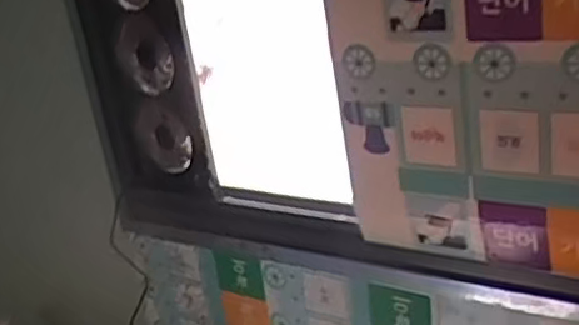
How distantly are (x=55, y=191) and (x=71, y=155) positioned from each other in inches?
3.36

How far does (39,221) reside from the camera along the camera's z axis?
1198 mm

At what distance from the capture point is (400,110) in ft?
2.39

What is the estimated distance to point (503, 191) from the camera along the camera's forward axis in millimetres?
723

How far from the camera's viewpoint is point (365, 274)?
2.885 feet

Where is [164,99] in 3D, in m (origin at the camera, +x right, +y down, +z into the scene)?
(-0.155, -0.078, 0.938)

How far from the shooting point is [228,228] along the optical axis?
0.97m

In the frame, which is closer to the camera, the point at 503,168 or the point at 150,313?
the point at 503,168

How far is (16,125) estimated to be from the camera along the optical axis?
3.742 feet

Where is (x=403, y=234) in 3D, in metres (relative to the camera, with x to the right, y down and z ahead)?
(0.124, 0.078, 0.820)

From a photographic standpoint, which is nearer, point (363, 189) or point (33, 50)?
point (363, 189)

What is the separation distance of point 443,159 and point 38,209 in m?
0.71

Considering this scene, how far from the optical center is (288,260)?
94.0 centimetres

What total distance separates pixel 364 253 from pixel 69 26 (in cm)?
49.0

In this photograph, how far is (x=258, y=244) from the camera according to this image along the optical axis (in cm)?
95.3

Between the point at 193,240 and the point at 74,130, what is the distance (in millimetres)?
238

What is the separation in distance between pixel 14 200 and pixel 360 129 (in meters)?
0.68

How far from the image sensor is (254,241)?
3.139 feet

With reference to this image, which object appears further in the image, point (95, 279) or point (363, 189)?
point (95, 279)

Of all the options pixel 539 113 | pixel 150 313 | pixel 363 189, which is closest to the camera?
pixel 539 113

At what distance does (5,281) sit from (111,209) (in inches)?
14.87

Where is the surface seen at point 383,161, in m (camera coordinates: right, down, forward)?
(0.096, -0.001, 0.773)

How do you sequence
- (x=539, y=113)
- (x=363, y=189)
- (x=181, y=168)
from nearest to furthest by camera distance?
(x=539, y=113) → (x=363, y=189) → (x=181, y=168)
